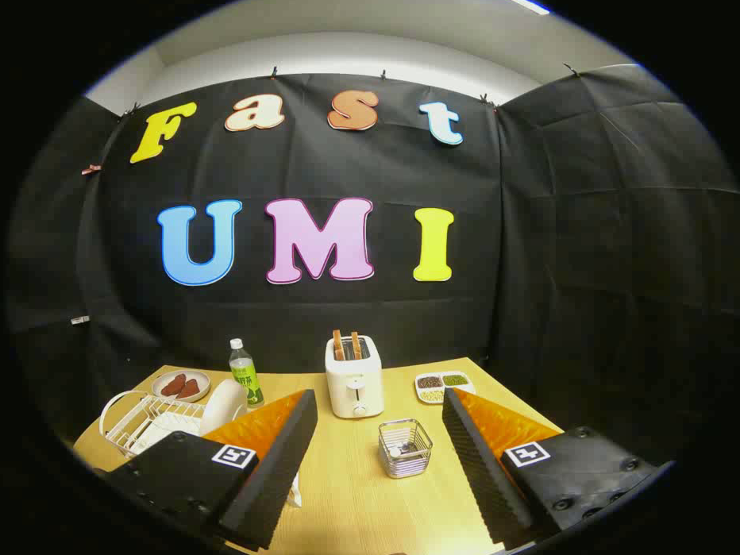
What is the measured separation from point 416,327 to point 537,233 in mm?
645

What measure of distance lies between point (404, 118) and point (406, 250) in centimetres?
62.3

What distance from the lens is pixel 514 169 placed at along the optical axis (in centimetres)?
93.2

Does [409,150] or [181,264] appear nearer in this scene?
[181,264]

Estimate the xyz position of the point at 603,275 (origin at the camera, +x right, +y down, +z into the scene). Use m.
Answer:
(0.800, -0.022, 0.624)

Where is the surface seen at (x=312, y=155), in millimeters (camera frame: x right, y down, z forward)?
(-197, -469, 766)

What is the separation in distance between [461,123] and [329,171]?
26.68 inches

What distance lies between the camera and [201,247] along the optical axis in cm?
69.7

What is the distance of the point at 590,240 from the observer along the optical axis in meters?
0.672

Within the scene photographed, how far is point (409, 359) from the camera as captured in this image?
0.903 metres

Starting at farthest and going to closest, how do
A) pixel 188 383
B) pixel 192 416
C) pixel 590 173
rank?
pixel 590 173
pixel 188 383
pixel 192 416

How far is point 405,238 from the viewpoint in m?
0.870

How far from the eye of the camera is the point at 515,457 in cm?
5.4

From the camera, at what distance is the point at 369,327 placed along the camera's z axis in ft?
2.806

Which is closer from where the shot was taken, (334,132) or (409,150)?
(334,132)

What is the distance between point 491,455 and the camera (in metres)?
0.065

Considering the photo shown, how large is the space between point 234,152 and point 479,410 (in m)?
0.965

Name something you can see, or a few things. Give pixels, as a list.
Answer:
- table (353,499)
